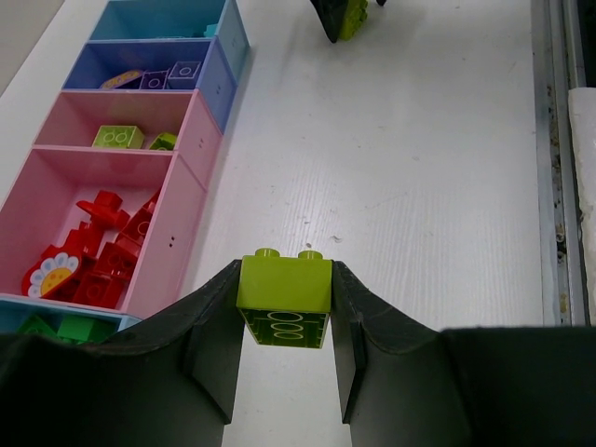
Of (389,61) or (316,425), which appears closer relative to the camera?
(316,425)

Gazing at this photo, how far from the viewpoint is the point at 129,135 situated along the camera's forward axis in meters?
0.420

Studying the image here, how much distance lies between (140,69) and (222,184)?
0.188 m

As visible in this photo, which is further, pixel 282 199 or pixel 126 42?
pixel 126 42

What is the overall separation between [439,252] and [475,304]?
5.4cm

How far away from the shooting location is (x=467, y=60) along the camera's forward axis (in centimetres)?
42.2

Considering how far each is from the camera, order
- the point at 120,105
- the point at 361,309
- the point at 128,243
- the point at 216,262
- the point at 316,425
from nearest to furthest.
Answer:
the point at 361,309, the point at 316,425, the point at 128,243, the point at 216,262, the point at 120,105

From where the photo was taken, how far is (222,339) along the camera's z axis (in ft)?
0.332

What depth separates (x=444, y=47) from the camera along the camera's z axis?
1.426 feet

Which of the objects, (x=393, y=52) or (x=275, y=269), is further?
(x=393, y=52)

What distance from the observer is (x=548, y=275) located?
1.031ft

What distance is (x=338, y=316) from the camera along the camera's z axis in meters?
0.105

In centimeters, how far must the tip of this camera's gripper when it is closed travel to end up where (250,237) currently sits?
22.4

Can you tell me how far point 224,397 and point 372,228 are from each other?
0.885 ft

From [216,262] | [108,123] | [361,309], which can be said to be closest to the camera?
[361,309]

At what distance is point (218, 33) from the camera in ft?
1.279

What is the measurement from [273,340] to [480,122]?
0.344m

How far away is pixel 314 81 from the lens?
1.453 feet

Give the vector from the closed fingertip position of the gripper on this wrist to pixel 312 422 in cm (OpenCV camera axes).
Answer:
(1.5, 14.0, 14.3)

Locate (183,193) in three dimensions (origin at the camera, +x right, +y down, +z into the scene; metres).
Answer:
(-0.112, -0.034, 0.348)

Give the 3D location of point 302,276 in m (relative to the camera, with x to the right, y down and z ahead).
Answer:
(0.001, 0.016, 0.126)

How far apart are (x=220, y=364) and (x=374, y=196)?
29.3 cm

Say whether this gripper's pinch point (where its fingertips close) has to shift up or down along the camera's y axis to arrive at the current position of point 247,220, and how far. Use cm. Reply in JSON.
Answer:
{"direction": "up", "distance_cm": 2.5}

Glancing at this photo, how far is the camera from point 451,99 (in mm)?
403

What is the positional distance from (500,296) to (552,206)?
0.350ft

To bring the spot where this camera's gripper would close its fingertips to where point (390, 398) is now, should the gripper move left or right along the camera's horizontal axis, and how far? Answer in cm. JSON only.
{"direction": "right", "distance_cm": 2.0}

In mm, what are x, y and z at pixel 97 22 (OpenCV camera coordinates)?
(-241, -243, 426)
